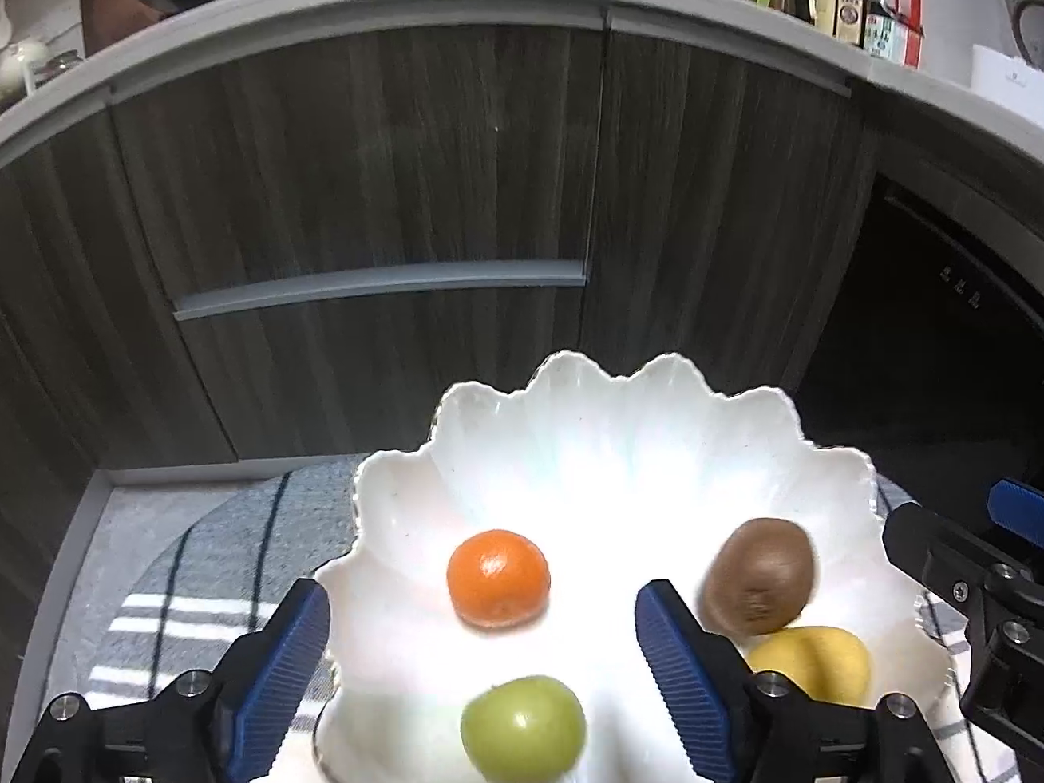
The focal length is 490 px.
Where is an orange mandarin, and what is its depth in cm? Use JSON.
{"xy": [498, 577], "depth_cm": 20.0}
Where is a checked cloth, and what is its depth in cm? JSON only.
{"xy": [184, 618], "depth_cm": 22.9}
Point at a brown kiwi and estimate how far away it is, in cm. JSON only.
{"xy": [760, 575], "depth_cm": 17.8}
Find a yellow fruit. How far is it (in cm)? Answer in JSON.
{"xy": [818, 661], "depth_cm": 15.2}
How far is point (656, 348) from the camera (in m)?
0.70
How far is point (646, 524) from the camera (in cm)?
26.0
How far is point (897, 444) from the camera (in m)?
0.48
